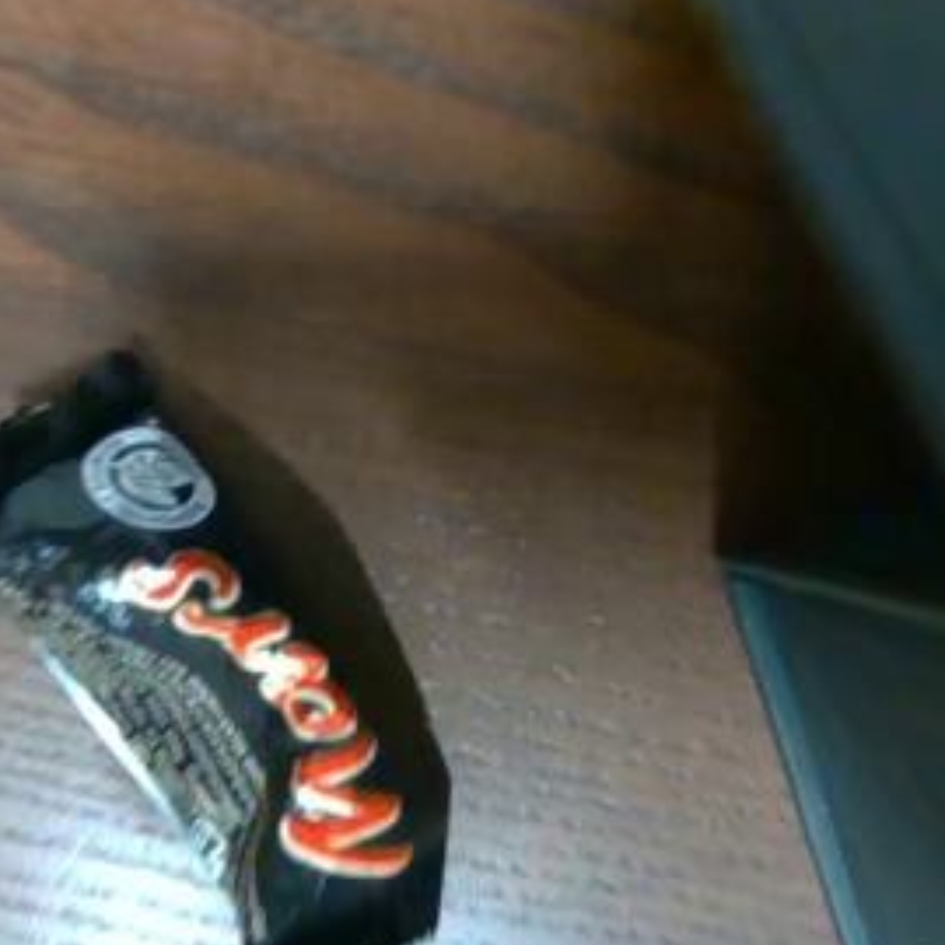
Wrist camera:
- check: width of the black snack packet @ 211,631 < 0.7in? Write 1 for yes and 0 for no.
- 0
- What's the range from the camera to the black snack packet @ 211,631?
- Its depth is about 0.132m.
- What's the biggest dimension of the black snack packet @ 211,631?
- Around 0.081m, longest side.
